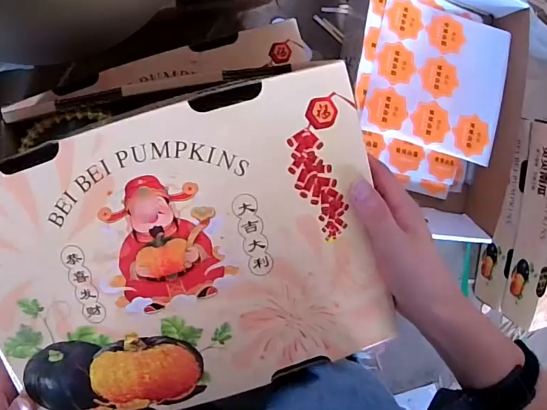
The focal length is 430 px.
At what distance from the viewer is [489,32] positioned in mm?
538

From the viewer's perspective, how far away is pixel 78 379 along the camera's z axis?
0.28 metres

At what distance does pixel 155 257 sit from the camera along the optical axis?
28.1 cm

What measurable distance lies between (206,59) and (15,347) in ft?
1.01

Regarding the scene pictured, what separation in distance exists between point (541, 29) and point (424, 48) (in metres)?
0.27

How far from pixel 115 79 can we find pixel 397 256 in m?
0.29

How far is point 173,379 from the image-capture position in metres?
0.30

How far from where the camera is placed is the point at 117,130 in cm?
26.2

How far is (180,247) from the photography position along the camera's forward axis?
11.16 inches

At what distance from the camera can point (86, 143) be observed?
259 millimetres

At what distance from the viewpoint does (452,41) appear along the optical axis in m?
0.54

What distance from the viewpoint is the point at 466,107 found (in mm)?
562

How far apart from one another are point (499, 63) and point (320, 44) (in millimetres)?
270

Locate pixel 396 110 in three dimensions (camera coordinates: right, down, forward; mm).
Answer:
(167, -127, 560)

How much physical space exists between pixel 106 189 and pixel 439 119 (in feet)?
1.52

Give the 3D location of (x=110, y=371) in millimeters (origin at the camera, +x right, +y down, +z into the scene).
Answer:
(-120, 126, 289)

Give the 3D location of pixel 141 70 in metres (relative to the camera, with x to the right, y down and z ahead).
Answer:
(-0.125, -0.128, 0.384)
